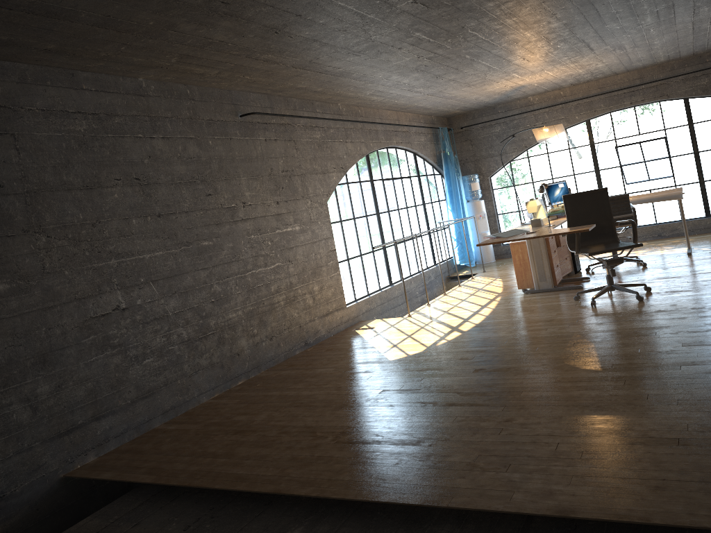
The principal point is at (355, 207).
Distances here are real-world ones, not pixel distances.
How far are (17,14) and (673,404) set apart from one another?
3816mm

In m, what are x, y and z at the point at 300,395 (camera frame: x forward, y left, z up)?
(4.37, 0.39, -1.35)

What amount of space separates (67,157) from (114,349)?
1300mm

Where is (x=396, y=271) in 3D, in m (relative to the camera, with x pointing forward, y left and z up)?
(33.68, -2.23, -3.52)

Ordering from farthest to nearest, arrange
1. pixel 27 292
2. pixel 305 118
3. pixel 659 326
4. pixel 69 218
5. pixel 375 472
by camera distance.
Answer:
1. pixel 305 118
2. pixel 659 326
3. pixel 69 218
4. pixel 27 292
5. pixel 375 472

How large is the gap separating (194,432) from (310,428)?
33.7 inches

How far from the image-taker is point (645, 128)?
2081 centimetres

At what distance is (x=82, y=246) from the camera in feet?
13.1

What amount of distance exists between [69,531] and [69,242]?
1.69 meters

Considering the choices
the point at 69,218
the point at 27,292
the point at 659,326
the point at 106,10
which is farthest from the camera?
the point at 659,326

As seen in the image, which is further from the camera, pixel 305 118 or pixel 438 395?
pixel 305 118

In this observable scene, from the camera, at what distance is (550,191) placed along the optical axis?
7.95 meters

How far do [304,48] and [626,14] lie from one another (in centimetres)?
297

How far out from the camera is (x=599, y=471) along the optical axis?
2493 millimetres

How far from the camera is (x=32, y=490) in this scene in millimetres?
3463

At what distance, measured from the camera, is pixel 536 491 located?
243 centimetres

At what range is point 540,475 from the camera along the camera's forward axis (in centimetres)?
256

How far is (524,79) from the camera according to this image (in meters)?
8.00

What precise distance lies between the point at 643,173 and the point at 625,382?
63.0 ft

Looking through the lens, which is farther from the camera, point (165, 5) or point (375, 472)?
point (165, 5)

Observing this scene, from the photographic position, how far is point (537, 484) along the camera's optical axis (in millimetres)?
2483

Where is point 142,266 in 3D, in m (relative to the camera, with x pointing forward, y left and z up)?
(4.39, 1.52, -0.42)

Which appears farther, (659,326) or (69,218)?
(659,326)
